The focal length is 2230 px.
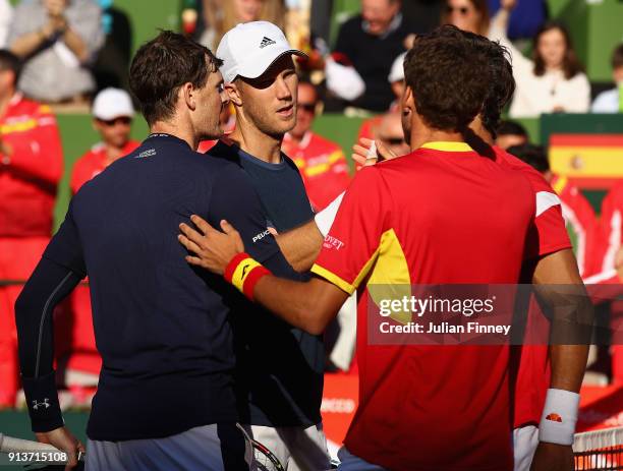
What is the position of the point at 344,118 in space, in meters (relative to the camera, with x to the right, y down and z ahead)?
(0.27, -0.95, 18.17)

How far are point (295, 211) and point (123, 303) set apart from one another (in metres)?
2.35

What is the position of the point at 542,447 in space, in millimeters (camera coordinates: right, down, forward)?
(727, 668, 7035)

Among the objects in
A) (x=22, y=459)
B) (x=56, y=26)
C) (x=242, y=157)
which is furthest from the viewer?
(x=56, y=26)

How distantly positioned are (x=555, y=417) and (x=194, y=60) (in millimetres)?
1770

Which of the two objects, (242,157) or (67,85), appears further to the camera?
(67,85)

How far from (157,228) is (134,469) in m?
0.76

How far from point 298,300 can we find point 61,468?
1.64 m

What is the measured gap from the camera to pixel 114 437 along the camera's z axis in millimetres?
7031

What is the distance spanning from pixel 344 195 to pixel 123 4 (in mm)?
16679

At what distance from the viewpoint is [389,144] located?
16.0 m

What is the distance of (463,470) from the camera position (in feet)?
21.7

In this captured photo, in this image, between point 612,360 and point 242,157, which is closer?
point 242,157

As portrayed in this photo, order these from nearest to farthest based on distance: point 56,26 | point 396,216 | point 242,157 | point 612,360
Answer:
point 396,216
point 242,157
point 612,360
point 56,26

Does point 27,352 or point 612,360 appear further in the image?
point 612,360

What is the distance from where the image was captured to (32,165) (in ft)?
56.5

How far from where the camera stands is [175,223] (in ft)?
23.0

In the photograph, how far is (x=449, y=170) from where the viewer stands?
21.8 ft

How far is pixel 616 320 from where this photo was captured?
15.1 meters

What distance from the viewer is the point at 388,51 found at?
19.0 meters

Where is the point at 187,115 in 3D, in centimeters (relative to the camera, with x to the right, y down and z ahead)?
(-42, -41, 761)

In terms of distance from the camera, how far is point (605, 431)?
8562 mm

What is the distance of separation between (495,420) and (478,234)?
570mm
